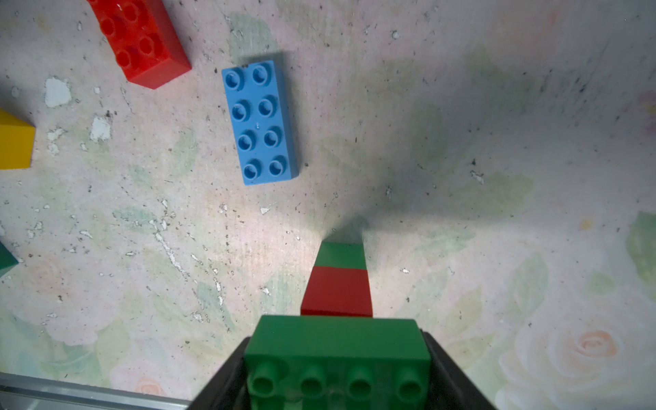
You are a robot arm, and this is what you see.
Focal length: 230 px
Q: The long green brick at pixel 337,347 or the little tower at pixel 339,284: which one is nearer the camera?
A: The long green brick
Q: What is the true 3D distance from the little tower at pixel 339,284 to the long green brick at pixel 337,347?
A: 4.8 centimetres
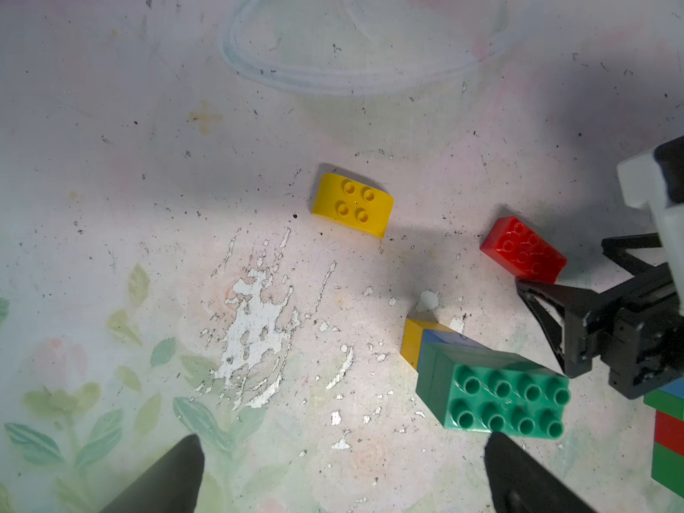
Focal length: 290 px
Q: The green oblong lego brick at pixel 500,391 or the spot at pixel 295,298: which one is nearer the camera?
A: The green oblong lego brick at pixel 500,391
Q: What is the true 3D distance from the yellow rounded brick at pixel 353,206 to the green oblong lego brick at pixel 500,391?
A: 14.9 centimetres
